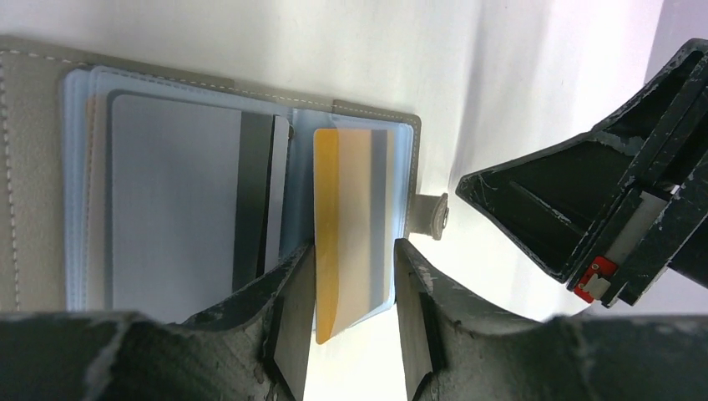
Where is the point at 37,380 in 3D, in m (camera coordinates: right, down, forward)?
(-0.028, 0.016, 0.031)

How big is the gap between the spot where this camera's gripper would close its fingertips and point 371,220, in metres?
0.02

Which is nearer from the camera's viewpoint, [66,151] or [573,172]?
[66,151]

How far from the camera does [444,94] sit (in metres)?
0.20

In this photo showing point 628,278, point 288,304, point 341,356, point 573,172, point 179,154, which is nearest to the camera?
point 288,304

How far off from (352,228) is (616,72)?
41.3cm

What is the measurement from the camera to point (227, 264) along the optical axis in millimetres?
124

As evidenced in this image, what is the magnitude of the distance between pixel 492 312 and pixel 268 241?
0.09m

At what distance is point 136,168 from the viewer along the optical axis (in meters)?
0.10

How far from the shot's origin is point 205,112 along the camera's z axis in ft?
0.37

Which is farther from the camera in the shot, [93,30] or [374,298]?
[374,298]

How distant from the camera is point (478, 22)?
8.23 inches

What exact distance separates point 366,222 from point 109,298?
95mm

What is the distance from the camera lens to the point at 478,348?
4.5cm

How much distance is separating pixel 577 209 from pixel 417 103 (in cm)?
9.0

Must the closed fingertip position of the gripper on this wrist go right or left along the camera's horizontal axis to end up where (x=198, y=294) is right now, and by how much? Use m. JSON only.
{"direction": "left", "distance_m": 0.051}

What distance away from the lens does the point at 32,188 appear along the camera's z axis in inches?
3.63

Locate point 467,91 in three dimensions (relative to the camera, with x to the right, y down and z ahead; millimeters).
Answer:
(64, -66, 214)

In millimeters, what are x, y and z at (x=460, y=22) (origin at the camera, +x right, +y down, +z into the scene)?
(56, -99, 198)

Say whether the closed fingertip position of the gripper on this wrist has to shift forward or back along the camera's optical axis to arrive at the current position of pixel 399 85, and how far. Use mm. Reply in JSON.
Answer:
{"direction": "forward", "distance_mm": 26}

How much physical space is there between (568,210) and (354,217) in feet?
0.31

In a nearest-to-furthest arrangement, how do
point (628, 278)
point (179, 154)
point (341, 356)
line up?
point (179, 154) < point (628, 278) < point (341, 356)

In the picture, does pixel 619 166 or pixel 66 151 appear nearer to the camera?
pixel 66 151

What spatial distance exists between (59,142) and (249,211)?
5.5 centimetres

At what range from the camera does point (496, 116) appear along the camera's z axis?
0.24 meters

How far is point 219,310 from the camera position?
0.08m

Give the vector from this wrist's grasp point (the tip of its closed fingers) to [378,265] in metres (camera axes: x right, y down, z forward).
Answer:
(0.011, 0.012, 0.023)
